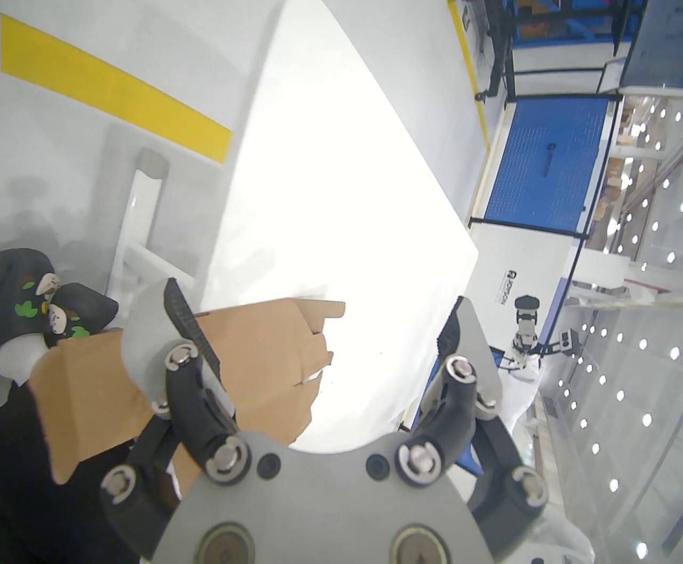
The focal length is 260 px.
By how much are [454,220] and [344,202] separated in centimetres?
42.9

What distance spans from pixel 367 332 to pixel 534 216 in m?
3.492

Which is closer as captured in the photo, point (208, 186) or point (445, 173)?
point (208, 186)

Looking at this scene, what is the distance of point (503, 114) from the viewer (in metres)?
3.108

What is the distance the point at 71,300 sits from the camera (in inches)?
17.59

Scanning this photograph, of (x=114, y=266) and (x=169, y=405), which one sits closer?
(x=169, y=405)

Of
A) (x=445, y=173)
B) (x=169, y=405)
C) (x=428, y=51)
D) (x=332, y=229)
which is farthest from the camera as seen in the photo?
(x=445, y=173)

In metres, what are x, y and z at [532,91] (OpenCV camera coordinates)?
(2.479, -2.341, 2.824)

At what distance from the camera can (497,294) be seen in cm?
296.1

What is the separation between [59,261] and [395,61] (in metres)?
1.567

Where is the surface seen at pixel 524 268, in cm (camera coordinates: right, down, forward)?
(225.5, -19.7, 282.6)

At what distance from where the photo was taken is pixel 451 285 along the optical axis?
77.1 cm

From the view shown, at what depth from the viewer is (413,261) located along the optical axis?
0.455 meters

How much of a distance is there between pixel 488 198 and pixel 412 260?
3.461 m

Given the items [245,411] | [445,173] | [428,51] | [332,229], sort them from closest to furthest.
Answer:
[245,411] → [332,229] → [428,51] → [445,173]

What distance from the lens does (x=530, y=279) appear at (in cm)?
277.8

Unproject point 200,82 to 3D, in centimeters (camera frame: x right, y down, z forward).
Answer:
(-32.9, -53.3, 63.7)

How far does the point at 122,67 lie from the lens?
0.512m

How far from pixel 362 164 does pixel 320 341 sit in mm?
181

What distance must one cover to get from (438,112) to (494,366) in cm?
214.9

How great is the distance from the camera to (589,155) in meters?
2.543

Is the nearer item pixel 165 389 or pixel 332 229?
pixel 165 389

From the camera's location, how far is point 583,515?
3766 millimetres
